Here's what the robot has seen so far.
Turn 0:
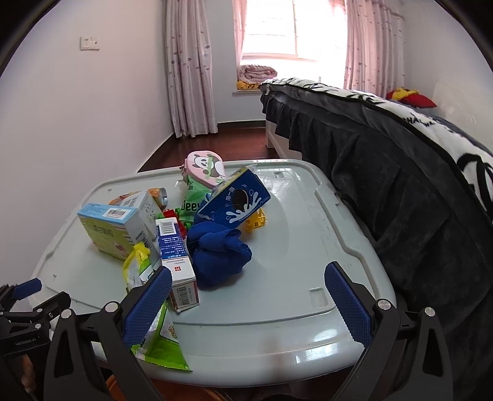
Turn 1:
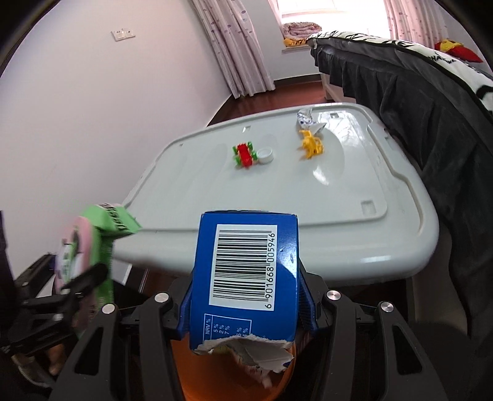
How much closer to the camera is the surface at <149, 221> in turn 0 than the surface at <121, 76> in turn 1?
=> 0.309 m
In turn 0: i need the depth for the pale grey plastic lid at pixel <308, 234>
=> 0.279 m
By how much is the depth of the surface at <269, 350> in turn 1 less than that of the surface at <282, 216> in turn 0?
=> 0.243 m
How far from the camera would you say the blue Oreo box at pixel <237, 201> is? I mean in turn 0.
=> 0.233 m
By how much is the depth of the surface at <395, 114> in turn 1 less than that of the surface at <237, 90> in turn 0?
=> 1.511 m
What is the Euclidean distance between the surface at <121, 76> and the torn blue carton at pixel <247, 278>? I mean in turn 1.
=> 1.052 m
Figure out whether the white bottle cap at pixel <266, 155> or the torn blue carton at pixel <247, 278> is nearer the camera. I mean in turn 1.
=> the torn blue carton
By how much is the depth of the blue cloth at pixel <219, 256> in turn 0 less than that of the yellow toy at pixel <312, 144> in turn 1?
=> 0.112 m
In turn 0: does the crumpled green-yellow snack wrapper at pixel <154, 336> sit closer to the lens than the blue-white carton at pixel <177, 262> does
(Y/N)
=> Y
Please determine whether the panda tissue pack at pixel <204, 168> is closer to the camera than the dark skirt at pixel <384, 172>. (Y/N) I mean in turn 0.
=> N
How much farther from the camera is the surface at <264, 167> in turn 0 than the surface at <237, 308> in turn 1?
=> 0.377 m
